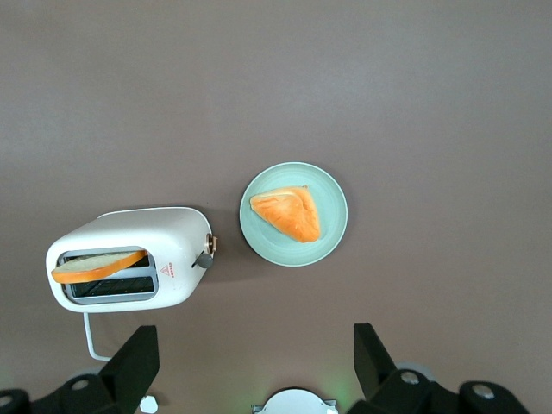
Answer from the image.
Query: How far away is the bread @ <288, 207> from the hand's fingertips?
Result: 44.0 cm
